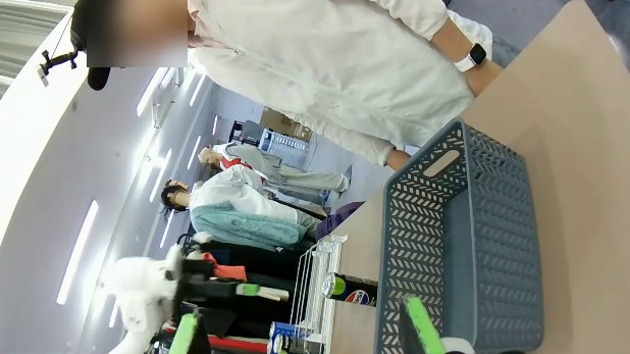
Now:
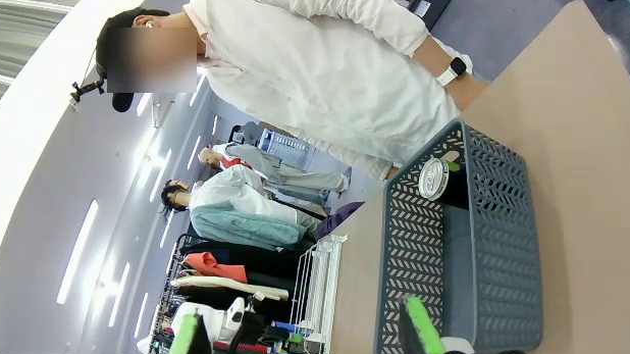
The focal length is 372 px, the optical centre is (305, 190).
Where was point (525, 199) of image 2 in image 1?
[526, 198]
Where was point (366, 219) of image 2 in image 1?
[366, 219]
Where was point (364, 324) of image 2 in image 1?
[364, 325]
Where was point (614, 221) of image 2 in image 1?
[615, 221]
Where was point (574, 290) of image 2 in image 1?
[575, 290]
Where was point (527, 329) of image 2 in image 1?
[527, 328]
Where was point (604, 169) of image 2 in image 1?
[604, 169]
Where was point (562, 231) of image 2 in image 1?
[563, 230]
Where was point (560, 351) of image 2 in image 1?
[561, 351]
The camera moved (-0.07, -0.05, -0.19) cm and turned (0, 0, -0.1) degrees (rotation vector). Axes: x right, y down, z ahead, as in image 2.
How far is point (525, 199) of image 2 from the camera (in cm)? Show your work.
In image 1: (526, 198)
Lens distortion: too large to triangulate
Depth by eye ≈ 37.7 cm
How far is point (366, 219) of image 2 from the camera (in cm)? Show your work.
In image 1: (366, 219)
Lens distortion: small
Corrected for the turn = (366, 219) rotated by (0, 0, 0.1) degrees = (366, 219)
Disparity in x = 366 - 366 = 0 px, too small to triangulate
Depth by eye ≈ 80.4 cm
